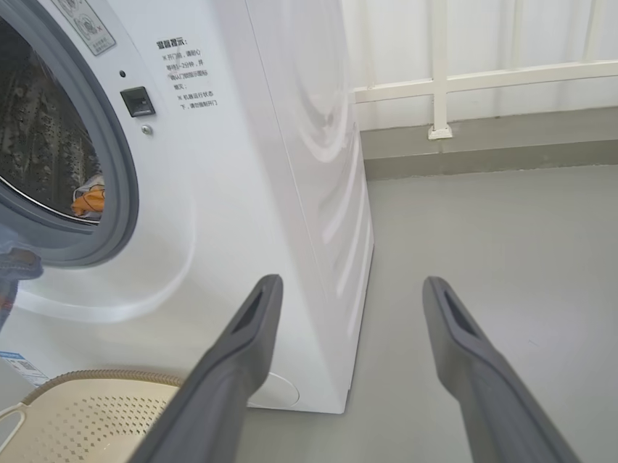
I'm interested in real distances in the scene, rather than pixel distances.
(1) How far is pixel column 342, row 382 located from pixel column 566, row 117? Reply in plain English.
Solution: Taking depth into account, pixel column 342, row 382 and pixel column 566, row 117 are 91.6 centimeters apart.
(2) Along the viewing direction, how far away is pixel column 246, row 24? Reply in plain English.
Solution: From the lens, pixel column 246, row 24 is about 23.1 centimeters away.
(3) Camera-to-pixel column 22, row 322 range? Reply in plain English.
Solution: From the lens, pixel column 22, row 322 is about 46.3 centimeters away.
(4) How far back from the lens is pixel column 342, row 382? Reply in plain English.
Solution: The image puts pixel column 342, row 382 at a depth of 44.3 centimeters.
